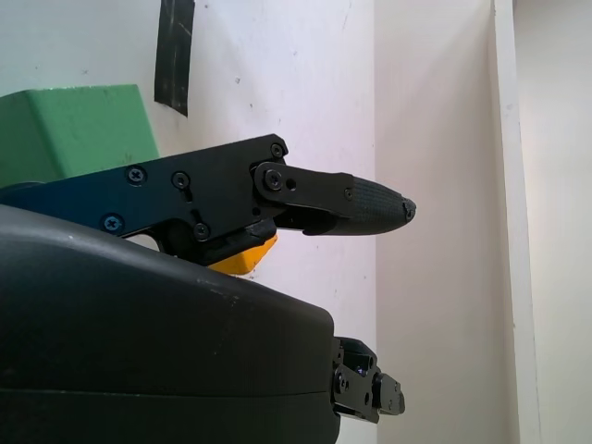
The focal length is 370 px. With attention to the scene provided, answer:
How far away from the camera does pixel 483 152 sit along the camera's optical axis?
0.86 m

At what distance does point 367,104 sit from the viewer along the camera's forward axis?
714mm

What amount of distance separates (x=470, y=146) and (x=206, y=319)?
93.4 cm

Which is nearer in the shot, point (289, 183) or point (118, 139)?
point (289, 183)

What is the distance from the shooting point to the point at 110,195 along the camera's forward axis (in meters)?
0.07

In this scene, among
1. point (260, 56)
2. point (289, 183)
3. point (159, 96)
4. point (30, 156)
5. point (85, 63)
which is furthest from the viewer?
point (260, 56)

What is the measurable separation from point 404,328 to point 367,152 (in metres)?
0.42

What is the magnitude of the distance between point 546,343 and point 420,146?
20.71 inches

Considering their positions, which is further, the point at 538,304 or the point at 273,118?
the point at 538,304

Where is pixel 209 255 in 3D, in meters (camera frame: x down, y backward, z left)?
(0.008, -0.083, 0.022)

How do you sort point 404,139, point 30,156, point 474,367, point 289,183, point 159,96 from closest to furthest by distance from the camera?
1. point 289,183
2. point 30,156
3. point 159,96
4. point 474,367
5. point 404,139

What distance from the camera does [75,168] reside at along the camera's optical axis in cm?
12.4

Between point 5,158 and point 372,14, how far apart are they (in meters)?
0.85

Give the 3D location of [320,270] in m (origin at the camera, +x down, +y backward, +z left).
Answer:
(0.061, -0.465, -0.021)

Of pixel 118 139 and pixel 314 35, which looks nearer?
pixel 118 139

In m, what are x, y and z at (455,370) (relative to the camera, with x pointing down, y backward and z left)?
(0.324, -0.790, -0.332)

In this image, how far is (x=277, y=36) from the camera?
1.218ft

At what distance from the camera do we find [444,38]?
0.92 metres

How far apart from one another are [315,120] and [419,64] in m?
0.62

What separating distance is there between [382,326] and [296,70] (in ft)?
2.12

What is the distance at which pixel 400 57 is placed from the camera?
3.122 ft

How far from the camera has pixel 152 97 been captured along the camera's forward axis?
0.697 ft

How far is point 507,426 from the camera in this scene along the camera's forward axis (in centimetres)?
73.9
